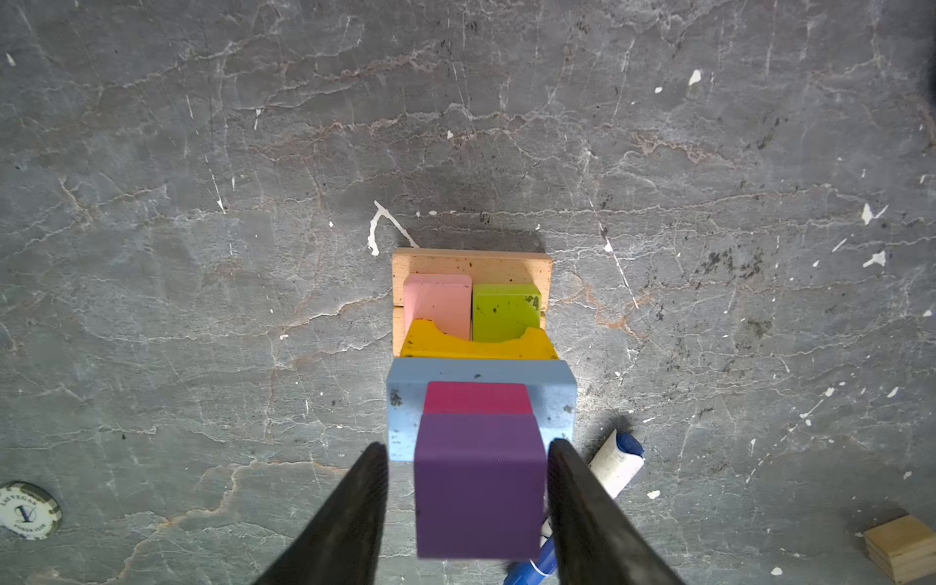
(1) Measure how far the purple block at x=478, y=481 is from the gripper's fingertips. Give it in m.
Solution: 0.022
